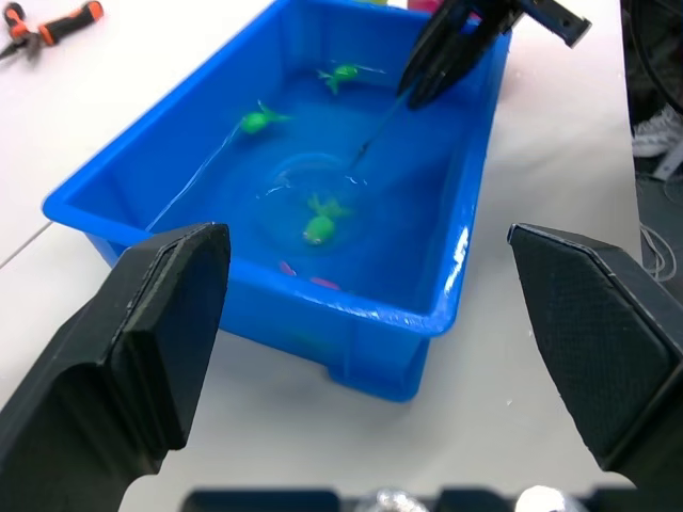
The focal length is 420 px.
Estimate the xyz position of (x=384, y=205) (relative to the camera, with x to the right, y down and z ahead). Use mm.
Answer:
(31, -34, 288)

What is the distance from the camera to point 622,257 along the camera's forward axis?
0.230 feet

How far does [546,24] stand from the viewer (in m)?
0.227

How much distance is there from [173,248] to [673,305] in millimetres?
80

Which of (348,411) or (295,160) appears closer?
(348,411)

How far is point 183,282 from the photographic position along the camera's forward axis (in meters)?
0.067

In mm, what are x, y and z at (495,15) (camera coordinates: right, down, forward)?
(92, -141, 244)

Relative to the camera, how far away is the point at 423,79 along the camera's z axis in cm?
25.8

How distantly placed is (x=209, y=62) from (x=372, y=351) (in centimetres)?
21.6

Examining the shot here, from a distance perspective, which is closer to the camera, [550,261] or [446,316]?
[550,261]

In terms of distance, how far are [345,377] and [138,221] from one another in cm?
15.1

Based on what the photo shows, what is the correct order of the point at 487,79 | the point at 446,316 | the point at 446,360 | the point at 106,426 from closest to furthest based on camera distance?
the point at 106,426 → the point at 446,316 → the point at 446,360 → the point at 487,79

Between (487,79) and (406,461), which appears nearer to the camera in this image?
(406,461)

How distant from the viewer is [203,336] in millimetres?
77

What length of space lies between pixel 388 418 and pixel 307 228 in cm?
12.6

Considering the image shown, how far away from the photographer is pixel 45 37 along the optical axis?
0.447 metres

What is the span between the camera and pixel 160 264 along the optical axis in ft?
0.225

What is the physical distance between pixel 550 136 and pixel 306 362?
0.983ft

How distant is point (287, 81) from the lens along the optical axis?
35.9 centimetres

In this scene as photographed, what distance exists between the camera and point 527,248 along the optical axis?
0.298 feet

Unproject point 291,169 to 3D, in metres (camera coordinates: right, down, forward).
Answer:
(-0.036, -0.063, 0.312)

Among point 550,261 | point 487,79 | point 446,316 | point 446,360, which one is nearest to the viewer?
point 550,261
